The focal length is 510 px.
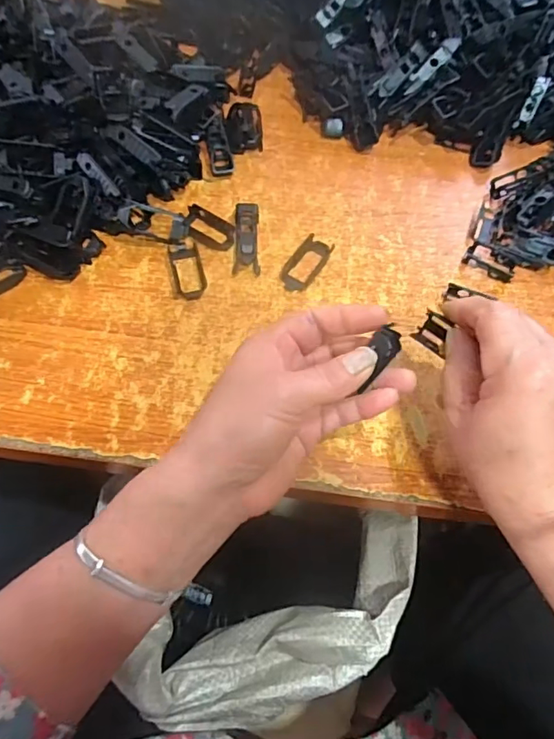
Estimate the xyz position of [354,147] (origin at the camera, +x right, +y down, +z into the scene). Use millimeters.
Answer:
(69, -198, 455)

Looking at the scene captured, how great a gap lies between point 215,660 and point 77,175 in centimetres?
37.2

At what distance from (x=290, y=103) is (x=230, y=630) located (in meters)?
0.470

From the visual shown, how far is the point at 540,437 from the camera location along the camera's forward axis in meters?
0.231

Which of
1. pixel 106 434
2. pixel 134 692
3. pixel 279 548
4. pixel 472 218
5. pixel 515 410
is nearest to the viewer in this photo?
pixel 515 410

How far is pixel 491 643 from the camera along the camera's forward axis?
1.510 ft

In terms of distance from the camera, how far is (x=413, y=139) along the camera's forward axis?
47.0cm

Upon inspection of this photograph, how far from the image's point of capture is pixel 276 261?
15.53 inches

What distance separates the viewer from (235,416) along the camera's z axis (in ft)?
0.814

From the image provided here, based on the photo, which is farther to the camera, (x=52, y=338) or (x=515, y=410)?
(x=52, y=338)

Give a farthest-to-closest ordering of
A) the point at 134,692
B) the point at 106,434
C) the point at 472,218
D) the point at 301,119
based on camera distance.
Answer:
the point at 301,119 > the point at 472,218 > the point at 134,692 > the point at 106,434

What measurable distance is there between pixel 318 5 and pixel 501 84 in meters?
0.186

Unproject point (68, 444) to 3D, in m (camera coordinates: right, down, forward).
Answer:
(-0.130, 0.046, 0.316)

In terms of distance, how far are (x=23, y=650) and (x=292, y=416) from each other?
162 millimetres

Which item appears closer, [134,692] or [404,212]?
[134,692]

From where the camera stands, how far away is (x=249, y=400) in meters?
0.252

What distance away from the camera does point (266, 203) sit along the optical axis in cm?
42.5

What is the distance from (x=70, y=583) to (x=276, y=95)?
45.3 cm

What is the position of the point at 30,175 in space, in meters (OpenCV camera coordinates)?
(-0.184, -0.144, 0.379)

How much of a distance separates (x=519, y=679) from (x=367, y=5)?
2.022 ft

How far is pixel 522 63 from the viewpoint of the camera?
1.493ft

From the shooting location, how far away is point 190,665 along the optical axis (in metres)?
0.379

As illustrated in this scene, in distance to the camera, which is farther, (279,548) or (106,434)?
(279,548)
